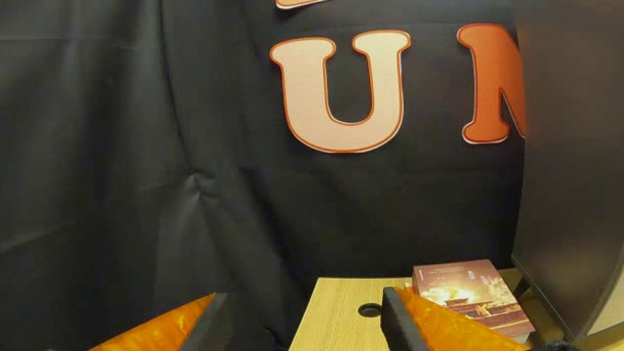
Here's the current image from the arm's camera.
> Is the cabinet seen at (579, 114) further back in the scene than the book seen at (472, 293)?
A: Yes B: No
B: No
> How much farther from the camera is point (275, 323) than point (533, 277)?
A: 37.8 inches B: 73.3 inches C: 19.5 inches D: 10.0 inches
C: 19.5 inches
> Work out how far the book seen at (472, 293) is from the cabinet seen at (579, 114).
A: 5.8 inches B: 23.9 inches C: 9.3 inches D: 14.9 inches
D: 14.9 inches
